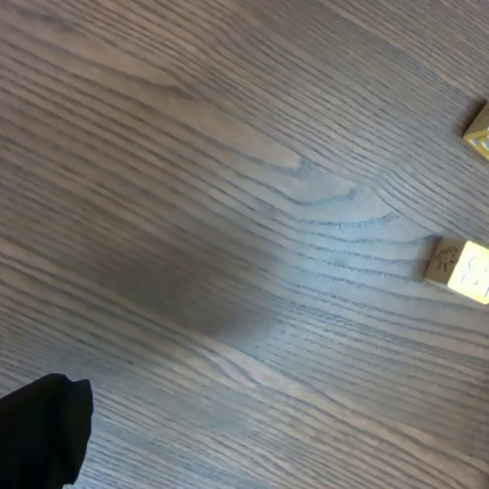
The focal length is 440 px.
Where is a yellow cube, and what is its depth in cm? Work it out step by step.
Pixel: (467, 266)
Edge pixels: (456, 292), (476, 243)
Span in pixels = sqrt((476 - 456)^2 + (292 - 243)^2) = 53 px
Real span: about 3.1 cm
Depth = focal length * real span / span in pixels = 440 * 3.1 / 53 = 25.7 cm
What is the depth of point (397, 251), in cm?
28.6
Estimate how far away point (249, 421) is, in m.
0.276
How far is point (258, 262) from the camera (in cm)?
27.0
